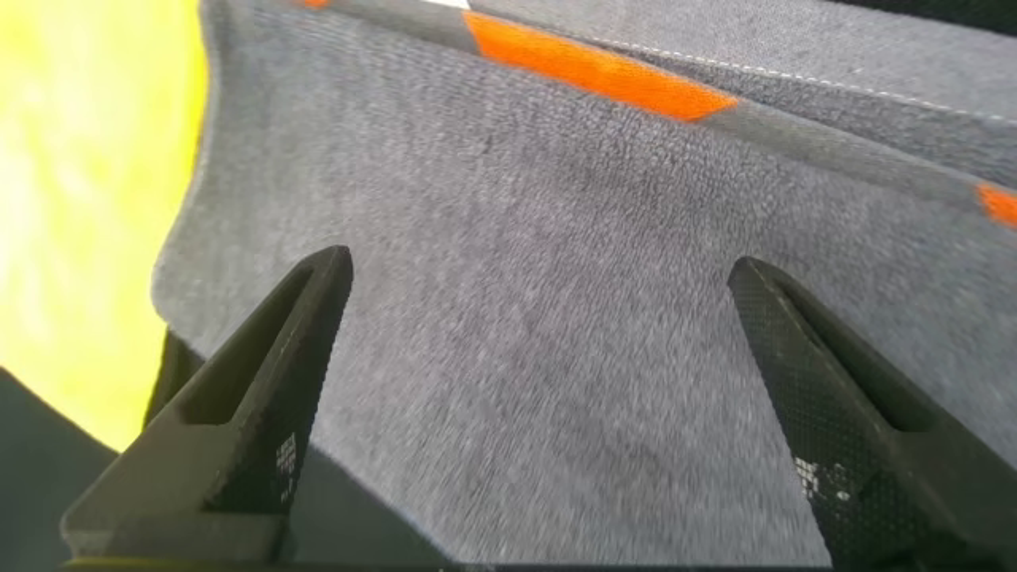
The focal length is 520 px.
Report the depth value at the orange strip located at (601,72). 15.9cm
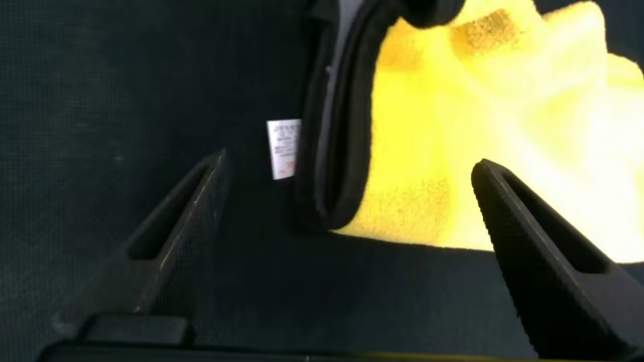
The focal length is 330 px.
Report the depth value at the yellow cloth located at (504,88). 18.3cm
